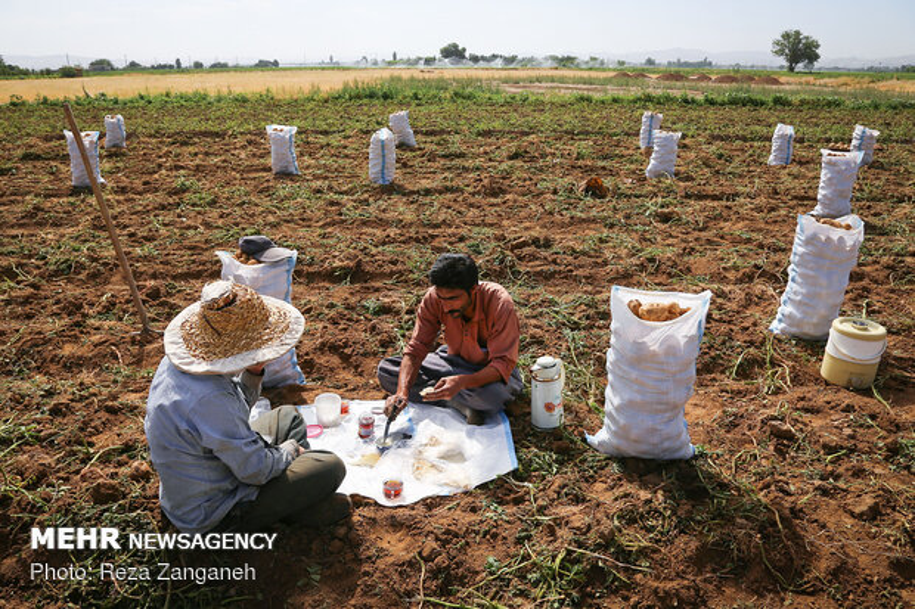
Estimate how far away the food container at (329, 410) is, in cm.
335.2
